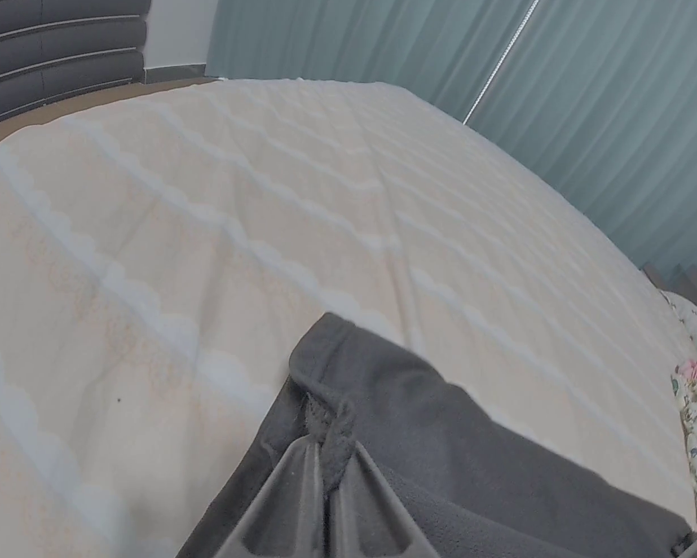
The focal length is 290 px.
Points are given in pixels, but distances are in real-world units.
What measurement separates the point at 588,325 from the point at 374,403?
36.5cm

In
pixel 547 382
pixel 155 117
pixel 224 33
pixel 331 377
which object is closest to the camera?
pixel 331 377

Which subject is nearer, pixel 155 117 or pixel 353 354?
pixel 353 354

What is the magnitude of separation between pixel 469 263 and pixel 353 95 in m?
0.540

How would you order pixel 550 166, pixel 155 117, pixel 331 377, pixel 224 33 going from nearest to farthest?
pixel 331 377 < pixel 155 117 < pixel 550 166 < pixel 224 33

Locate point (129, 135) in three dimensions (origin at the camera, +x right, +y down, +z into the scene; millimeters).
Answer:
(-191, -130, 204)

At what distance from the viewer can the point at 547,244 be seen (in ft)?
1.472

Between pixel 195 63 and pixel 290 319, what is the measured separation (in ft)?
7.502

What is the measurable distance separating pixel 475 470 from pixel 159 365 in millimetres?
159

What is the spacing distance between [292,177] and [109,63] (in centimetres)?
183.7

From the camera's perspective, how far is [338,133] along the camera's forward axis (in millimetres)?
382

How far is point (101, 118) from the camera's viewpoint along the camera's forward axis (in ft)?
0.656

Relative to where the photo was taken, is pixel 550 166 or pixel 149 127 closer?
pixel 149 127

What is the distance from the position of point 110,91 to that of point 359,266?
6.282ft

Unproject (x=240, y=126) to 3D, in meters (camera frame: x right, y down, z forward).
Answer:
(-0.118, -0.173, 0.295)

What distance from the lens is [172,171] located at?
201mm

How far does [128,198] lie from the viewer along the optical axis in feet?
0.542

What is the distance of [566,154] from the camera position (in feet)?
3.899

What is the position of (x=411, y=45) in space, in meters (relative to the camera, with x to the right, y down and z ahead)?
(0.328, -1.140, 1.208)

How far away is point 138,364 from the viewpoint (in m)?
0.106

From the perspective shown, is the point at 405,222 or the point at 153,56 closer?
the point at 405,222

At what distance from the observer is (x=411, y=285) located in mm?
216

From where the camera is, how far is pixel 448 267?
25.6cm
